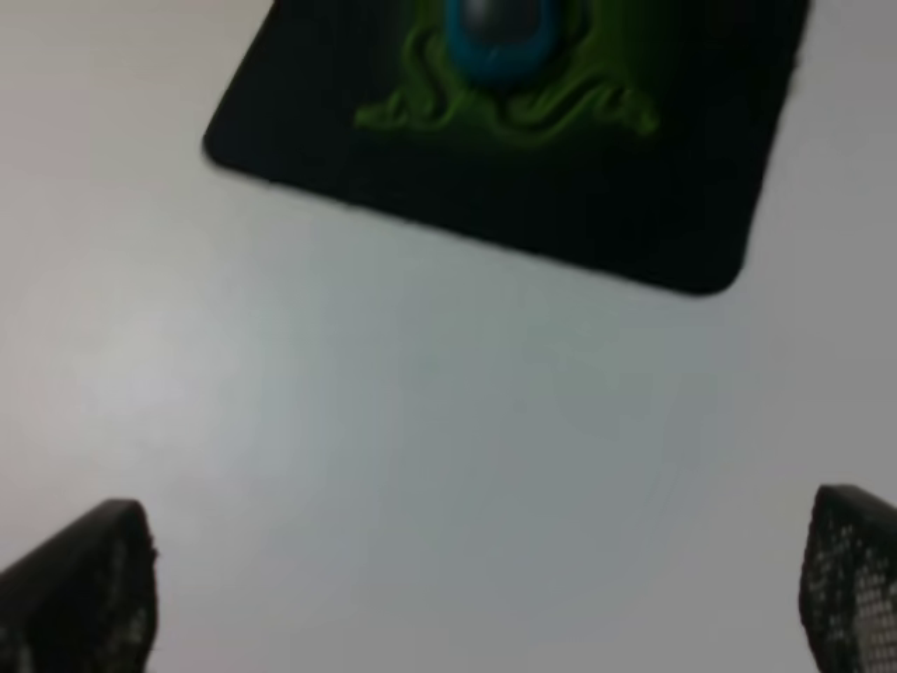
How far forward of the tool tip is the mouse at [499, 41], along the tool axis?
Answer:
34 centimeters.
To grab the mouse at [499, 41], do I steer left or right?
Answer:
Right.
